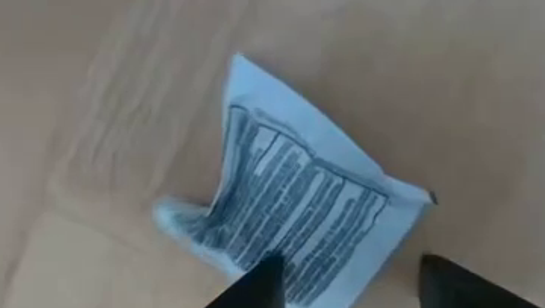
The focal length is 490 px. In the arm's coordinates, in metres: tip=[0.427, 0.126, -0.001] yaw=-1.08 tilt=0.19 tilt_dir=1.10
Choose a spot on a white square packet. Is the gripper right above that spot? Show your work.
White square packet: at (298, 210)
Where the gripper would land: (349, 273)
Offset right in the image ≈ -0.011 m
Offset up in the image ≈ 0.016 m
Image right, in the arm's axes = (cos(yaw), sin(yaw)) = (cos(-1.08), sin(-1.08)) = (0.471, -0.882)
Image up, in the arm's axes = (-sin(yaw), cos(yaw)) = (0.882, 0.471)
Move = offset right · image right + offset up · image up = -0.011 · (0.471, -0.882) + 0.016 · (0.882, 0.471) = (0.009, 0.017) m
Goal = tip + move = (0.427, 0.126) + (0.009, 0.017) = (0.436, 0.143) m
Distance to move = √(0.009² + 0.017²) = 0.019 m
Lined up (within 0.02 m)? 0.019 < 0.02, so yes
